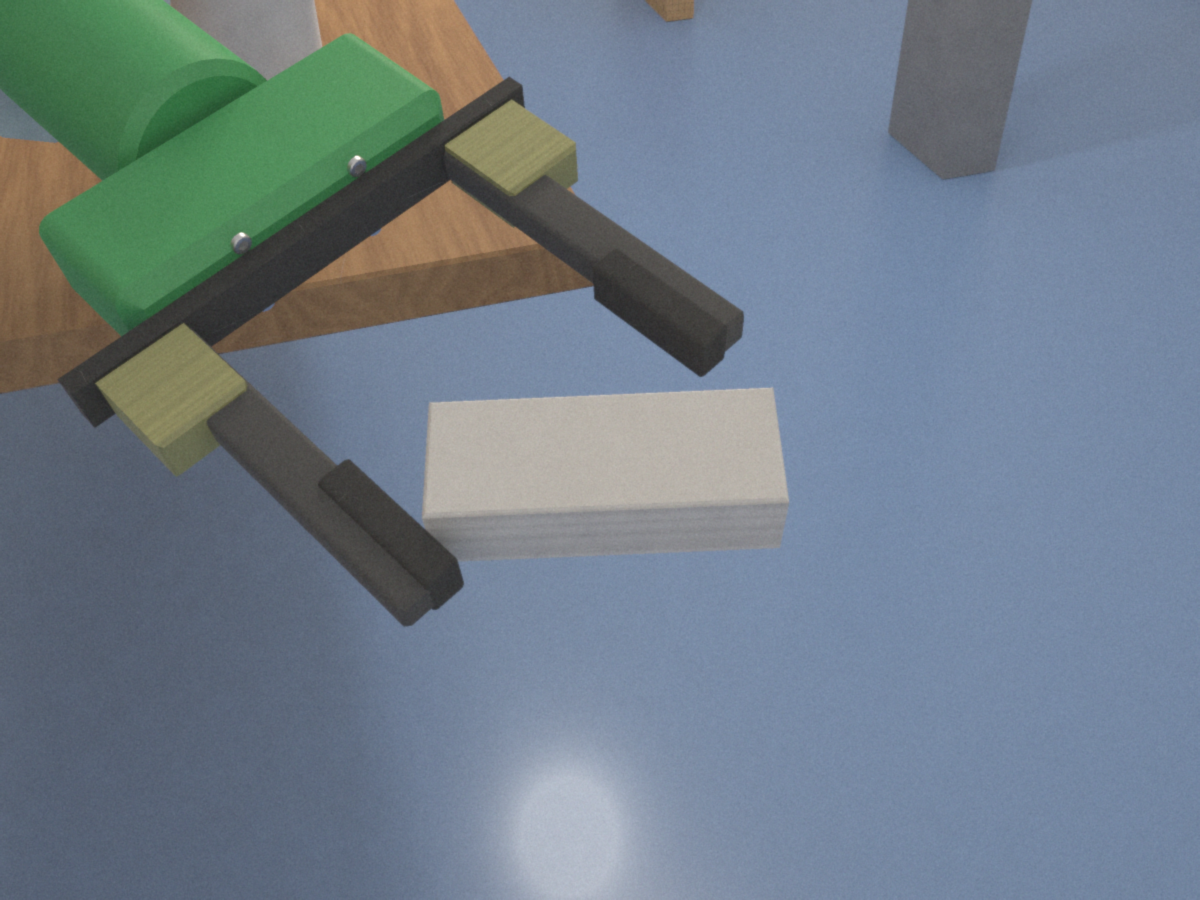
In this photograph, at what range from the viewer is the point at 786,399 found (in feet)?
5.47

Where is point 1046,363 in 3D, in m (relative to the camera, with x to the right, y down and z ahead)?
(0.666, -0.129, 1.724)

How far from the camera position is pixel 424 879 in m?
1.11

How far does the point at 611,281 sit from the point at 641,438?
0.05 m

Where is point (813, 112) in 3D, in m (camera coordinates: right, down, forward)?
(0.445, -0.704, 2.410)

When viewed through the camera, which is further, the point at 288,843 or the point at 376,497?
the point at 288,843

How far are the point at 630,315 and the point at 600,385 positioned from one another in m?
1.44

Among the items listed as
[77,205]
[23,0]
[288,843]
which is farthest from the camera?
[288,843]

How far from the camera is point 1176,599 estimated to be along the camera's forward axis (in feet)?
4.47

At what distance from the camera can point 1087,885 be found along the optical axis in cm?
109.0

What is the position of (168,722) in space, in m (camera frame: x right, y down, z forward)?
(-0.467, 0.295, 1.251)

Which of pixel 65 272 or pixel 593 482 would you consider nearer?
pixel 593 482

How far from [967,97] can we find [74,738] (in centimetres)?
175.1

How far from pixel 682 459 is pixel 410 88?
12.6cm

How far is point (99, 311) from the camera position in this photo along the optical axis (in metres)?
0.28

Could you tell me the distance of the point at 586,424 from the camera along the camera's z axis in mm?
235

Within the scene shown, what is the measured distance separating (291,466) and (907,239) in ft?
6.25

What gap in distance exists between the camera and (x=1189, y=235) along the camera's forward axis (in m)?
2.00

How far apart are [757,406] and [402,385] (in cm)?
151.1

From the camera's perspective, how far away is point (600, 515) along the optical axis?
0.23 m

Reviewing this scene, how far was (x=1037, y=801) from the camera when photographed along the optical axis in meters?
1.16

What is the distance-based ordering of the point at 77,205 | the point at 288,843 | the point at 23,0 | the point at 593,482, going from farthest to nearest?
the point at 288,843 > the point at 23,0 > the point at 77,205 > the point at 593,482
